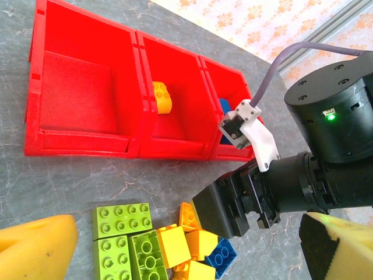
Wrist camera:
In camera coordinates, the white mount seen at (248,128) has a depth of 24.3 cm.
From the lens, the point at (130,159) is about 31.9 cm away.
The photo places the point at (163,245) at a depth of 25.7 cm.
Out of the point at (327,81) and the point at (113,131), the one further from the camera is the point at (113,131).
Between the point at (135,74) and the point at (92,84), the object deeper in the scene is the point at (92,84).
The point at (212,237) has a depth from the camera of 30.0 cm.
